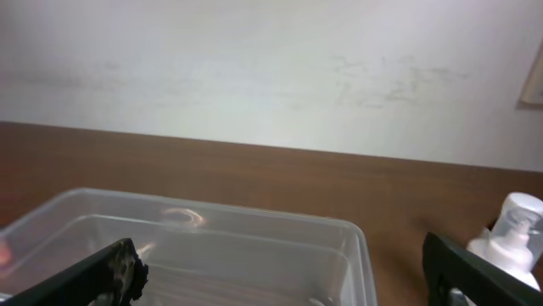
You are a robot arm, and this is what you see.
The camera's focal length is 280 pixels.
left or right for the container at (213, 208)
Left
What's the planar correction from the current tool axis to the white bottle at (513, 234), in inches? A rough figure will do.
Right by 7 inches, down by 3 inches
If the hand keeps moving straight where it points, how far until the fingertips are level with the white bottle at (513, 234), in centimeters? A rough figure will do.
~9 centimeters
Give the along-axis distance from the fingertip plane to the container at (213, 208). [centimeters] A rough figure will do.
~16 centimeters
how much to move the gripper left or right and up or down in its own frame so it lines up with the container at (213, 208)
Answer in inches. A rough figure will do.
Left by 2 inches, down by 4 inches
